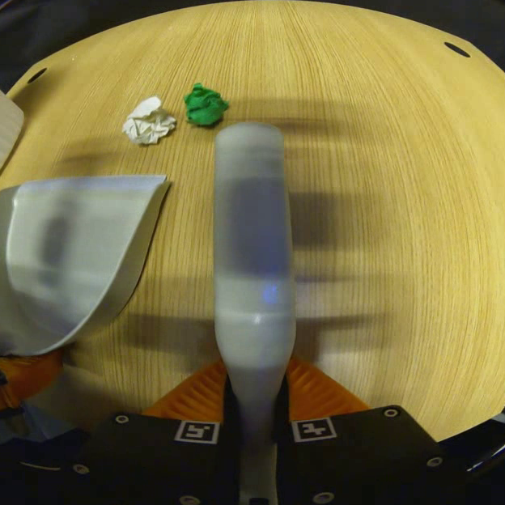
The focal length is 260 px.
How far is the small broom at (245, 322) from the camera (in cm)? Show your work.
Real span ~ 3.4 cm
Opposite edges: (214, 323), (295, 322)
Span in pixels = sqrt((295 - 214)**2 + (323 - 322)**2) = 81 px
Depth = focal length * real span / span in pixels = 260 * 3.4 / 81 = 10.9 cm
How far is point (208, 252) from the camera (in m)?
0.17
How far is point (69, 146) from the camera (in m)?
0.21
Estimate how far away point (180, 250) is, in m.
0.17
